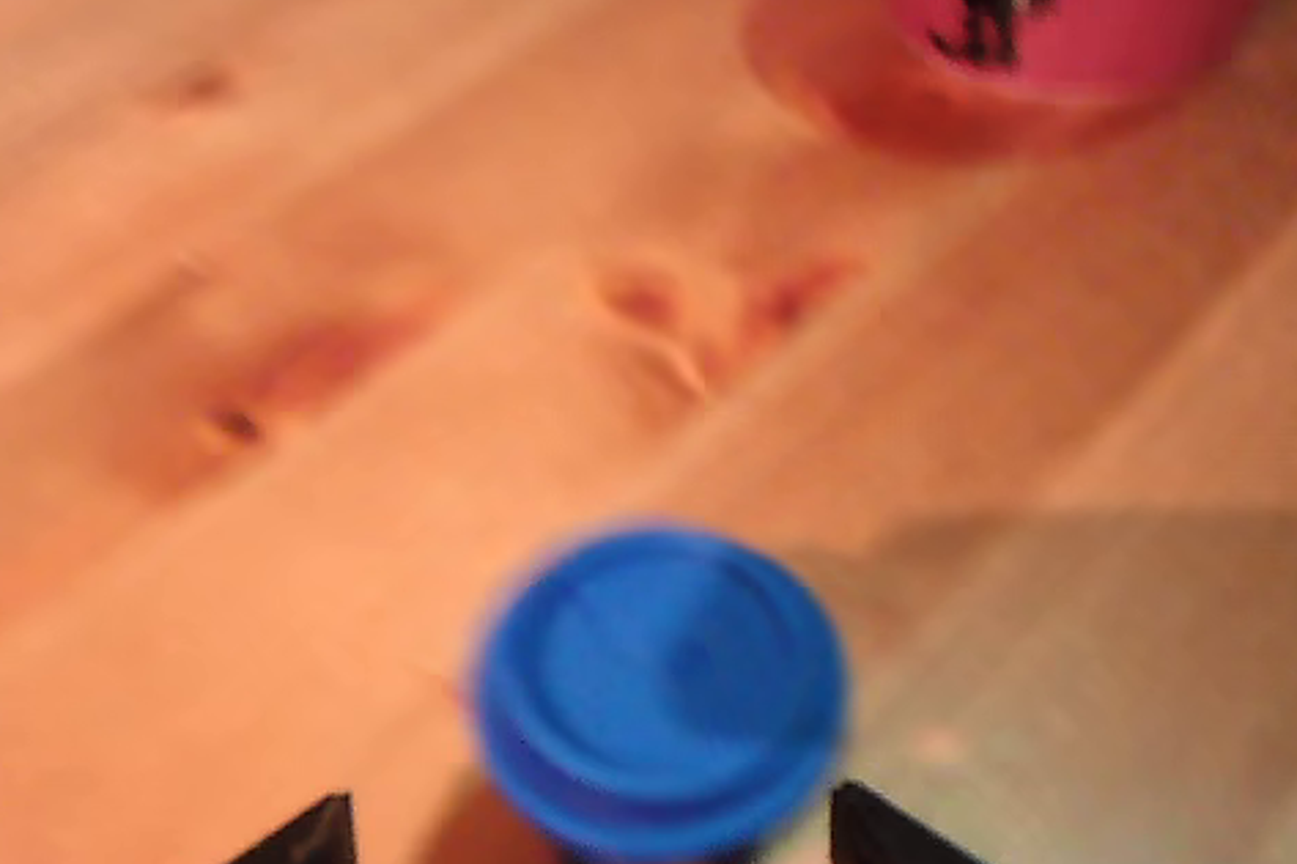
The true width of the blue capsule is 34 millimetres.
